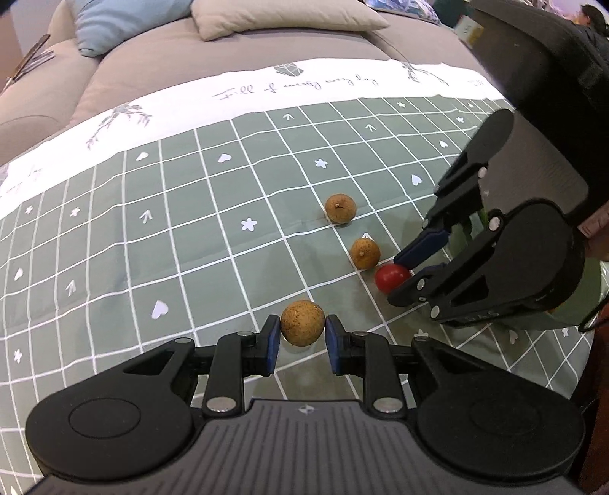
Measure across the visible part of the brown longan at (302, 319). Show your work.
Actual size: about 2.7 cm
Edge pixels: (302, 299), (302, 347)
Apparent size = 347 - 299 = 48 px
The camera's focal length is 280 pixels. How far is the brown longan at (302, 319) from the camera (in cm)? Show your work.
Distance = focal length * actual size / apparent size = 280 * 2.7 / 48 = 15.8 cm
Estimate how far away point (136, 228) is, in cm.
24.0
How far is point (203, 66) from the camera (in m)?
0.413
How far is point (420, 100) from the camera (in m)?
0.406
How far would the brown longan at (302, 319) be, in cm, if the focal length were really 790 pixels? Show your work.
Distance = focal length * actual size / apparent size = 790 * 2.7 / 48 = 44.4 cm
